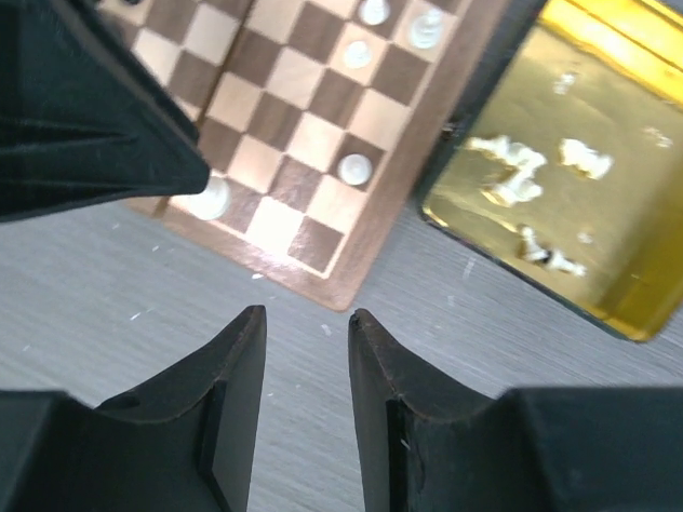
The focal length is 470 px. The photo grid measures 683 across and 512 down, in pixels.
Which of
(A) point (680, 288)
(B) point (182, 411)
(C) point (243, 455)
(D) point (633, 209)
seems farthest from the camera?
(D) point (633, 209)

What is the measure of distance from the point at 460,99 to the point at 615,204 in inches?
5.18

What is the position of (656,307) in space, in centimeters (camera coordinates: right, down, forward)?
(20.2, 3.3, 31.1)

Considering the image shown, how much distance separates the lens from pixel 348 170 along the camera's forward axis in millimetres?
306

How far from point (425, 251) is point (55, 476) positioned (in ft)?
1.063

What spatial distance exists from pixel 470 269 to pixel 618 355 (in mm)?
129

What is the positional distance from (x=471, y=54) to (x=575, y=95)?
0.266ft

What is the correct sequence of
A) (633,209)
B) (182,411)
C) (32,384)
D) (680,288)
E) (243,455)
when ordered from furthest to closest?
(32,384), (633,209), (680,288), (243,455), (182,411)

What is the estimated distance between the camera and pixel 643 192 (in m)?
0.334

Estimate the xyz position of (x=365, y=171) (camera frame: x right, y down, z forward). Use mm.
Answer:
(15, -55, 306)

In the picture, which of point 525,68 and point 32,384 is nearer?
point 525,68

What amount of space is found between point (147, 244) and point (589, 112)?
12.92 inches

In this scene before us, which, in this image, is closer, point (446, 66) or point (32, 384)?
point (446, 66)

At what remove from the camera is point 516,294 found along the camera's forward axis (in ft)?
1.153

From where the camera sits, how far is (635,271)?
13.49 inches

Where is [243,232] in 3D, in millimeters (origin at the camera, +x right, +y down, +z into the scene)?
(-67, -16, 318)

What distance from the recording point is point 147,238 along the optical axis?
347mm

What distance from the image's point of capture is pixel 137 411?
0.220 ft

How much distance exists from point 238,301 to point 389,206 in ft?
0.446

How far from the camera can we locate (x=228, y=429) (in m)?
0.082

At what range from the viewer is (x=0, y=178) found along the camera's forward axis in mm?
128

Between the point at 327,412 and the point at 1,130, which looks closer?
the point at 1,130

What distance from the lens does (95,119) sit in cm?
13.3
